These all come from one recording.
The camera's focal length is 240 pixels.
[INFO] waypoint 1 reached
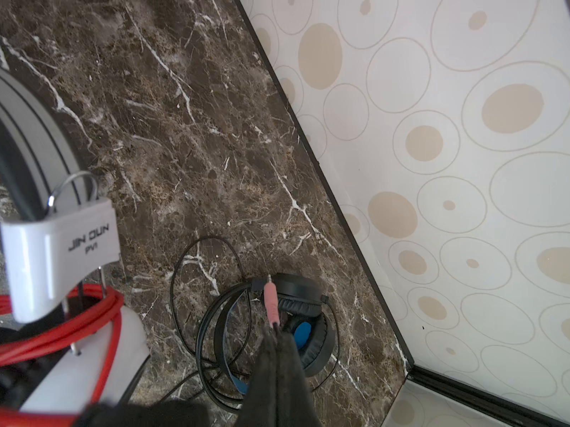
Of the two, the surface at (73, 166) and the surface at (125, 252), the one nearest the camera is the surface at (73, 166).
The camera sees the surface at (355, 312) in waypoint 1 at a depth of 0.551 m.
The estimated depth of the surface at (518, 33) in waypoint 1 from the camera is 0.284 m.
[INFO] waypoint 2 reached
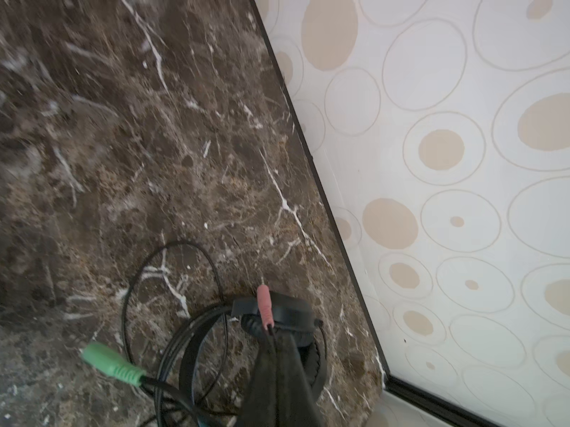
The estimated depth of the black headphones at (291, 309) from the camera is 0.305 m.
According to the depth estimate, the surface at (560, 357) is 0.370 m from the camera.
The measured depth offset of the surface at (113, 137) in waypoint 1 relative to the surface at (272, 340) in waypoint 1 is 0.255 m.
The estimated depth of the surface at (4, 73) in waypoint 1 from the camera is 0.093 m.
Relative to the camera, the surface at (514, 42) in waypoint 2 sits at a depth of 0.267 m.
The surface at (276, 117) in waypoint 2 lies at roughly 0.429 m from the camera.
